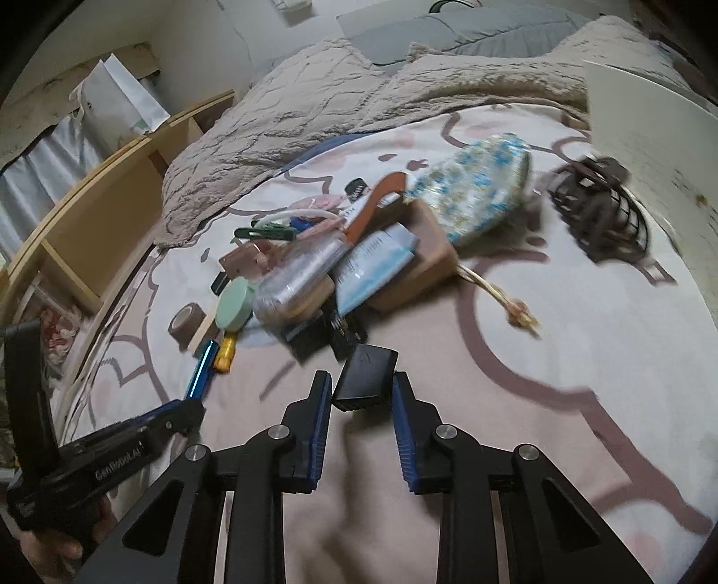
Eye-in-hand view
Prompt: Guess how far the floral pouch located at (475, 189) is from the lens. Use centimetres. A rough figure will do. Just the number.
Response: 17

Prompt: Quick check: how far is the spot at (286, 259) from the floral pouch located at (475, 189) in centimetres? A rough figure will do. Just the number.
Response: 15

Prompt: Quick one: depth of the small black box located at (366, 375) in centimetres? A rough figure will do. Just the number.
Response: 11

